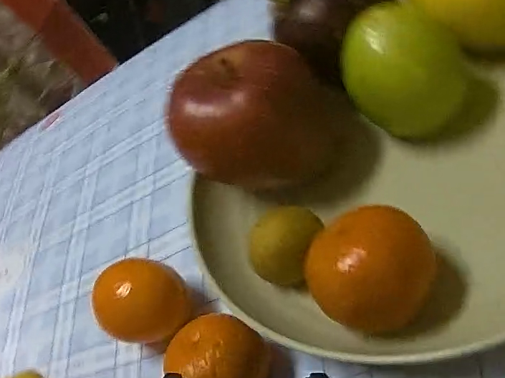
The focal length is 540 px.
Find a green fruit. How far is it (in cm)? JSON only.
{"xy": [405, 70], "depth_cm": 16.2}
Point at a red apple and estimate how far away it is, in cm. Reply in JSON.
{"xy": [253, 119], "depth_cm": 17.6}
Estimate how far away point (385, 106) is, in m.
0.173
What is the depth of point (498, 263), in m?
0.152
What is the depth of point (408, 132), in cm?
17.8
